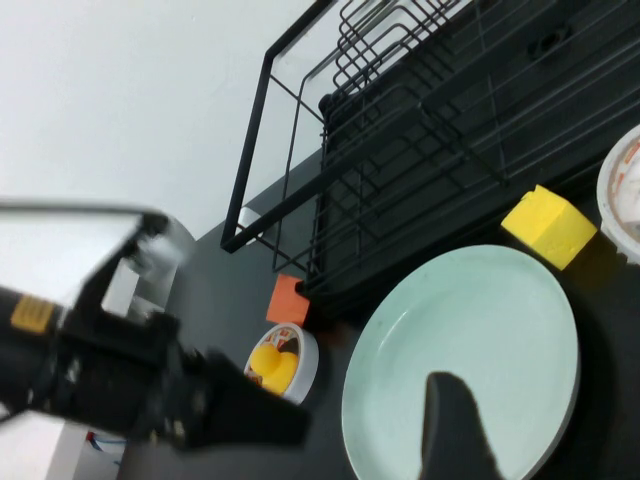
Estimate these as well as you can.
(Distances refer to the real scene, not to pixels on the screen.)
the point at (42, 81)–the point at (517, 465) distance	710 mm
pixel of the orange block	(290, 297)
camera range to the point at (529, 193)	424 mm
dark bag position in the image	not in this picture
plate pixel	(471, 339)
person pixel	not found
